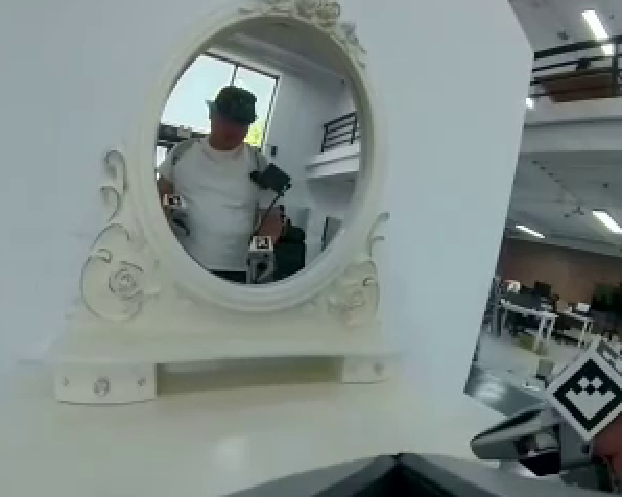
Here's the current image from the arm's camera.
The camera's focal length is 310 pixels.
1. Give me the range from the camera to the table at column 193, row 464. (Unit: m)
It's roughly 0.372 m from the lens.
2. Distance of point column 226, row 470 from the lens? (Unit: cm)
Roughly 36.8 cm.
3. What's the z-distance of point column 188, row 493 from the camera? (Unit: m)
Somewhere near 0.317 m.
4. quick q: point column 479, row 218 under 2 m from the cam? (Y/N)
Y.
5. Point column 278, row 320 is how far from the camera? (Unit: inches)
Close to 28.2 in.
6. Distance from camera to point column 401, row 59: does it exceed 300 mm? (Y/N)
Y.
